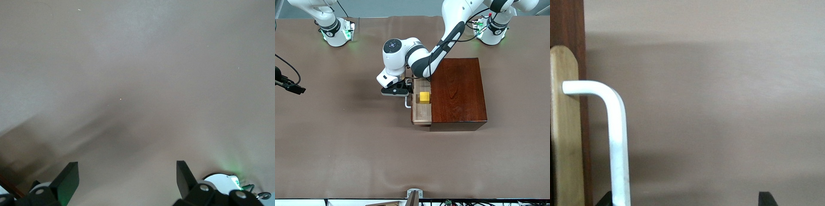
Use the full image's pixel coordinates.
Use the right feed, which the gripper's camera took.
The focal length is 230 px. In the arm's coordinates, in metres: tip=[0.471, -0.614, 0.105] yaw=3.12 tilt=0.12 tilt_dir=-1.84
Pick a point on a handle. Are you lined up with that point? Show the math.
Handle: at (617, 168)
Spot straight below the gripper: (693, 171)
Gap right in the picture ≈ -0.039 m
Gap up in the picture ≈ 0.033 m
Picture right, in the arm's axes = (cos(yaw), sin(yaw)) = (cos(3.12), sin(3.12)) = (-1.000, 0.022)
Picture up, in the arm's axes = (-sin(yaw), cos(yaw)) = (-0.022, -1.000)
Move = gap right * picture right + gap up * picture up = -0.039 * (-1.000, 0.022) + 0.033 * (-0.022, -1.000) = (0.038, -0.034) m
Target = tip + move = (0.471, -0.614) + (0.038, -0.034) = (0.509, -0.648) m
Distance to move = sqrt(0.038^2 + (-0.034)^2) = 0.051 m
Lined up (within 0.02 m)? 0.051 >= 0.02, so no
